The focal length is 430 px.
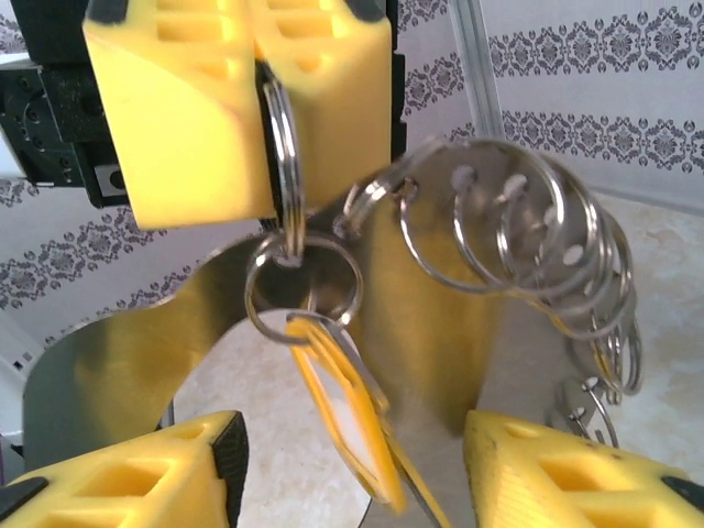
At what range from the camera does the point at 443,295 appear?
0.284 ft

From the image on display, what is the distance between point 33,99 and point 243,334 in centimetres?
52.6

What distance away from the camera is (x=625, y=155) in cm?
63.5

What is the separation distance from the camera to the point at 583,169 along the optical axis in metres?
0.717

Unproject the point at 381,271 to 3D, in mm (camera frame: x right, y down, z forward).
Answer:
(5, 0, 82)

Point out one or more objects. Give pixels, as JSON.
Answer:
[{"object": "smaller ring", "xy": [303, 288]}, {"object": "ring-studded steel plate", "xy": [440, 330]}, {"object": "yellow tag", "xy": [347, 413]}]

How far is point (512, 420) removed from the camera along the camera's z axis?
0.082 meters

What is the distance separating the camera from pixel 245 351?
2.118ft

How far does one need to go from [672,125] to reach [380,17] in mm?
641

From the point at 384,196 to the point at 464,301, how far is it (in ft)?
0.093

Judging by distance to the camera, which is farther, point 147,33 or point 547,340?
point 547,340

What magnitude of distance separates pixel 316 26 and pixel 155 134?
35 millimetres

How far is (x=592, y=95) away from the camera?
636 millimetres

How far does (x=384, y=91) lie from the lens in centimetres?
7.4

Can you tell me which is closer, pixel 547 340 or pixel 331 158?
pixel 331 158

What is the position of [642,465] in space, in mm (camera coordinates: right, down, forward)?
(45, 30, 66)

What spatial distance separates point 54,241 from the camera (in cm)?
64.1

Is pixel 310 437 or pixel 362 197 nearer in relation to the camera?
pixel 362 197
